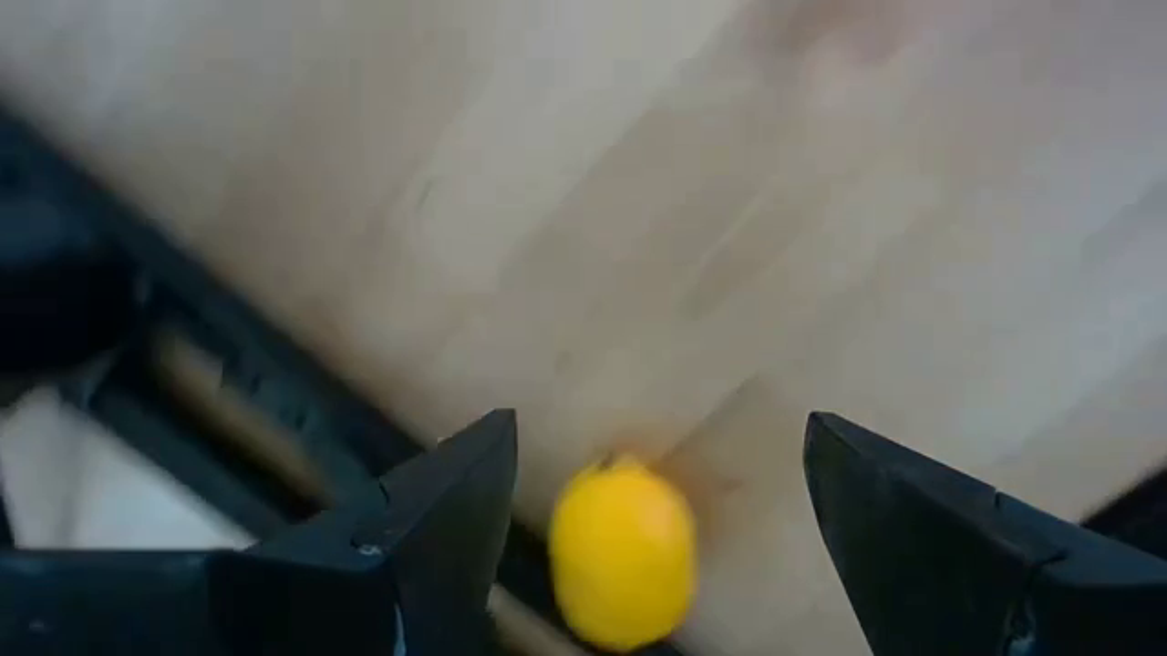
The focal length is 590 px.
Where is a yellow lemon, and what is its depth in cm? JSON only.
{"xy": [622, 543], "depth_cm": 20.4}
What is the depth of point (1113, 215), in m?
0.205
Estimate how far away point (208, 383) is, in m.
0.242
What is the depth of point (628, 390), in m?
0.236
